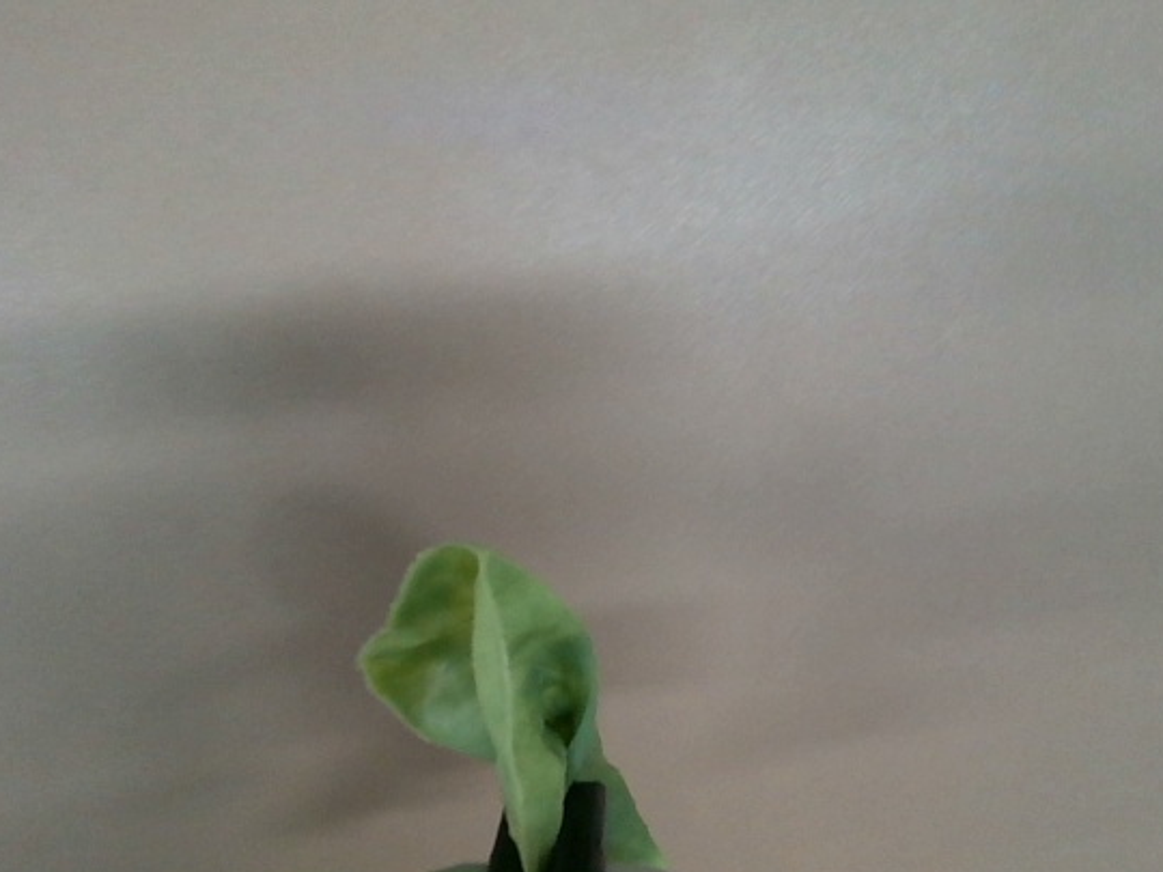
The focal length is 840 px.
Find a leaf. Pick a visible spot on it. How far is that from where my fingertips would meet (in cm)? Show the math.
Where the fingertips would meet: pixel (557, 823), depth ≈ 16.4 cm
Leaf: pixel (481, 657), depth ≈ 13.4 cm
Forward = object depth - fingertip depth = 13.4 - 16.4 = -3.0 cm
Right of the fingertips ≈ -1.0 cm
Down from the fingertips ≈ -3.8 cm
Total distance = √(forward² + right² + down²) = √((-3.0)² + (-1.0)² + (-3.8)²) = 4.9 cm
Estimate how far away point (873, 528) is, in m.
0.24
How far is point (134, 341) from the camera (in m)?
0.22
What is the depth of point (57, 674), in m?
0.24
